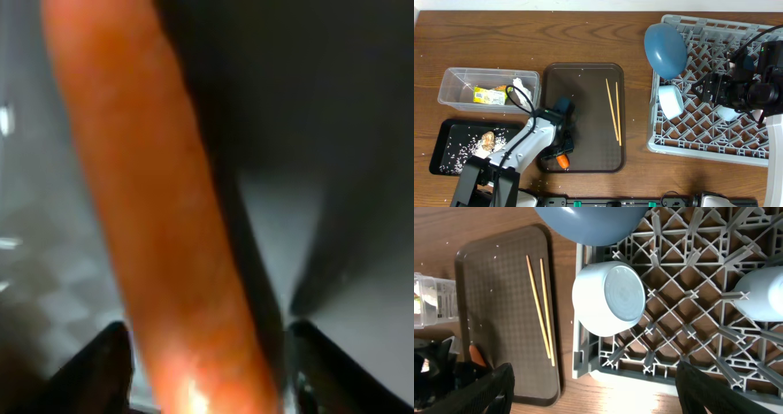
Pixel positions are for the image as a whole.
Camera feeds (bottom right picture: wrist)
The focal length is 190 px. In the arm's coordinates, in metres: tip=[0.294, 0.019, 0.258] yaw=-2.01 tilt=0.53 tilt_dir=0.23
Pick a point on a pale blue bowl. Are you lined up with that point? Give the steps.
Pale blue bowl: at (609, 297)
Spot straight below the gripper: (647, 326)
Gap right in the picture ≈ -0.038 m
Gap up in the picture ≈ 0.046 m
Picture right, in the arm's axes = (cos(yaw), sin(yaw)) = (cos(-2.01), sin(-2.01)) = (-0.425, -0.905)
Picture up, in the arm's axes = (-sin(yaw), cos(yaw)) = (0.905, -0.425)
Move = gap right · picture right + gap up · picture up = -0.038 · (-0.425, -0.905) + 0.046 · (0.905, -0.425) = (0.058, 0.015) m
New position = tip + move = (0.294, 0.019) + (0.058, 0.015) = (0.352, 0.034) m
Length of the move = √(0.058² + 0.015²) = 0.060 m
Lined up (within 0.02 m)? 0.060 ≥ 0.02, so no
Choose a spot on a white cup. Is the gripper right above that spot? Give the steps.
White cup: at (760, 293)
Spot straight below the gripper: (647, 326)
Gap right in the picture ≈ 0.136 m
Gap up in the picture ≈ 0.051 m
Picture right, in the arm's axes = (cos(yaw), sin(yaw)) = (cos(-2.01), sin(-2.01)) = (-0.425, -0.905)
Picture up, in the arm's axes = (-sin(yaw), cos(yaw)) = (0.905, -0.425)
Move = gap right · picture right + gap up · picture up = 0.136 · (-0.425, -0.905) + 0.051 · (0.905, -0.425) = (-0.012, -0.145) m
New position = tip + move = (0.294, 0.019) + (-0.012, -0.145) = (0.282, -0.126) m
Length of the move = √((-0.012)² + (-0.145)²) = 0.145 m
Lined up (within 0.02 m)? 0.145 ≥ 0.02, so no
